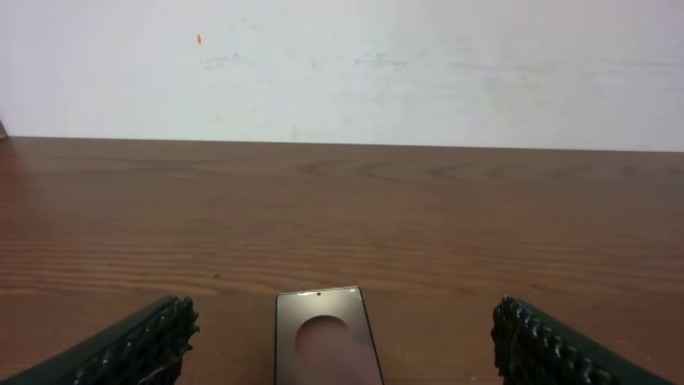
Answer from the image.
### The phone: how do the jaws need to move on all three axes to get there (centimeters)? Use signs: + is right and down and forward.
-1, 15, 11

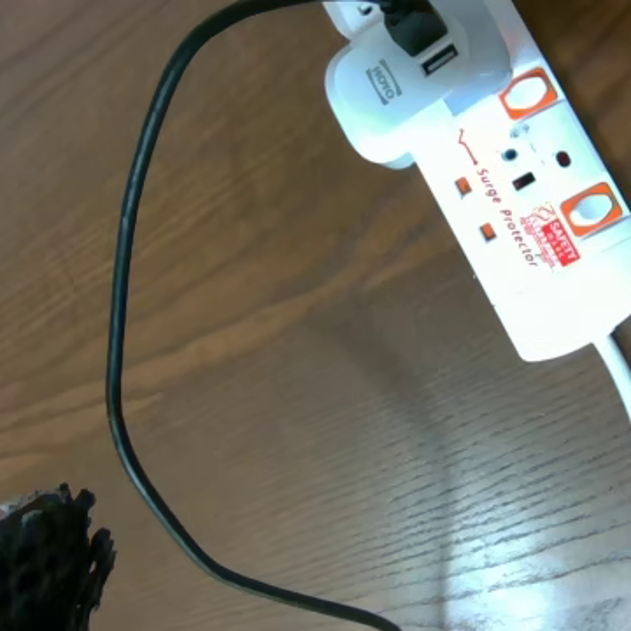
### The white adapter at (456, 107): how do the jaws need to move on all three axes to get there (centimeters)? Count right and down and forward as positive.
4, -5, 15

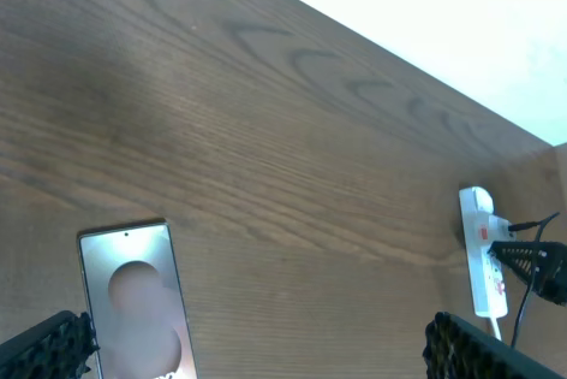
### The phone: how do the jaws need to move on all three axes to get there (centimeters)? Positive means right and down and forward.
-9, 19, 16

